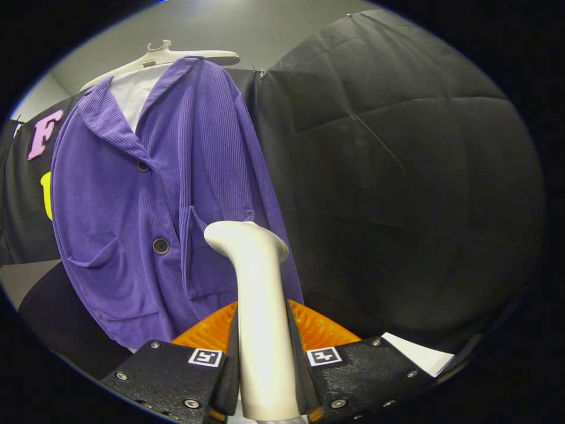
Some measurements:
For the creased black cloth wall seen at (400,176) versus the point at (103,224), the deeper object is the creased black cloth wall seen at (400,176).
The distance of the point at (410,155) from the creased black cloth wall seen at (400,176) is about 7.3 cm.
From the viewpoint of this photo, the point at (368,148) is 50.0 cm away.
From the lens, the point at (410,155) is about 39.7 cm away.
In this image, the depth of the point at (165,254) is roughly 20.8 cm.
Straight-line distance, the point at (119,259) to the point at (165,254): 8.3 cm.
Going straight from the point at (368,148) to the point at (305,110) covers 35.5 cm.
